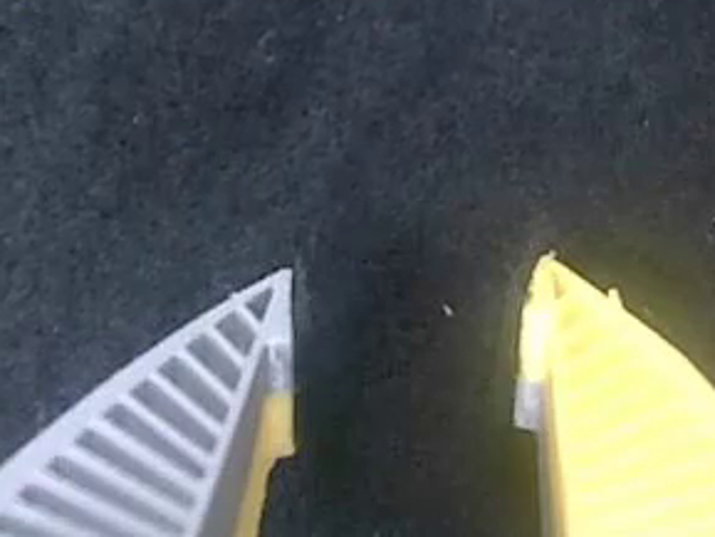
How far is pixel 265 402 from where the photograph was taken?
0.392ft

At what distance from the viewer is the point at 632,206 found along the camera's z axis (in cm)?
14.1

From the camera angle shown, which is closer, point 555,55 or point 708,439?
point 708,439

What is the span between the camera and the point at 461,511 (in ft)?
0.469

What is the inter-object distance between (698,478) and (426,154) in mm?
57

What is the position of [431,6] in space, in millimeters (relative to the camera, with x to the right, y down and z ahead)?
(9, -33, 137)

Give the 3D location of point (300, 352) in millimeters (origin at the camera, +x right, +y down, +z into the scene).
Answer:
(-7, 10, 141)

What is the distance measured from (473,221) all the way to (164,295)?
0.128ft

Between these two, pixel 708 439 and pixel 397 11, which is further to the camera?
pixel 397 11

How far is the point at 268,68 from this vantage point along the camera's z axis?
0.137 metres

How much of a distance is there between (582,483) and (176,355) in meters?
0.043

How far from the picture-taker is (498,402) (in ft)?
0.466

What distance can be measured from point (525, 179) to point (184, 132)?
0.140 feet

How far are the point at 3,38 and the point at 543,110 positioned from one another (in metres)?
0.066

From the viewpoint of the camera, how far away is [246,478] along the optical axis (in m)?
0.112

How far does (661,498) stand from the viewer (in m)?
0.095

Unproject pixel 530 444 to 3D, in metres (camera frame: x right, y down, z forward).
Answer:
(0.022, 0.022, 0.143)

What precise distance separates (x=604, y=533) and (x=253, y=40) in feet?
0.243

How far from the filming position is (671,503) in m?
0.094

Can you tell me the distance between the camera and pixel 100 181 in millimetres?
138
